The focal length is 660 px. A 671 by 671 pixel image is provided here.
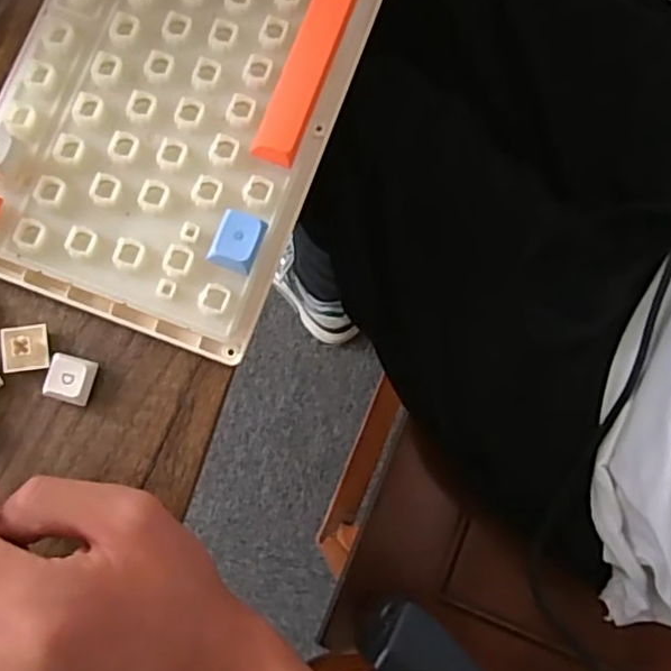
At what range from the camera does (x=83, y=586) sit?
0.191 m

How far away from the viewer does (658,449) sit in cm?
39.7

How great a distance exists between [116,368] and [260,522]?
753mm

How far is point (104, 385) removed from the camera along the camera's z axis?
263 millimetres

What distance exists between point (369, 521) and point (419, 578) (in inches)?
2.30

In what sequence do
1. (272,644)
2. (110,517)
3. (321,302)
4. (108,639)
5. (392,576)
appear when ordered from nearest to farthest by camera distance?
(108,639)
(110,517)
(272,644)
(392,576)
(321,302)

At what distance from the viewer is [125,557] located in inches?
8.17

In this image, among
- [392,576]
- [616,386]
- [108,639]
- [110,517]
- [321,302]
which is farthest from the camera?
[321,302]

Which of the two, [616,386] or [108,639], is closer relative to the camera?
[108,639]

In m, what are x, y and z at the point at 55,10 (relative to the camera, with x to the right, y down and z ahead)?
(-0.119, -0.137, 0.270)

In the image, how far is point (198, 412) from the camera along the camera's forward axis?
0.869 ft

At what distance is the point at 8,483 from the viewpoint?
251 mm

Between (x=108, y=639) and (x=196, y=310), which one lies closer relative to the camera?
(x=108, y=639)

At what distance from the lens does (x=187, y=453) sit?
262 mm

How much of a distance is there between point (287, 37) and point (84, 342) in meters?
0.154

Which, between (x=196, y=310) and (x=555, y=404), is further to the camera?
(x=555, y=404)

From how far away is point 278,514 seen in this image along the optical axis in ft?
3.199

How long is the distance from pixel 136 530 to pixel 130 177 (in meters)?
0.140

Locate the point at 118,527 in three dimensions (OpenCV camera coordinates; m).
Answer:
(-0.073, 0.064, 0.213)

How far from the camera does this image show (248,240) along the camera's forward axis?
252 mm

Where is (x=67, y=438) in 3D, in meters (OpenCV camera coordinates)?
(-0.109, 0.042, 0.257)

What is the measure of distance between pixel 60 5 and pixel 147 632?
0.249 m

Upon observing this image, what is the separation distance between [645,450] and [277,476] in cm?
66.3
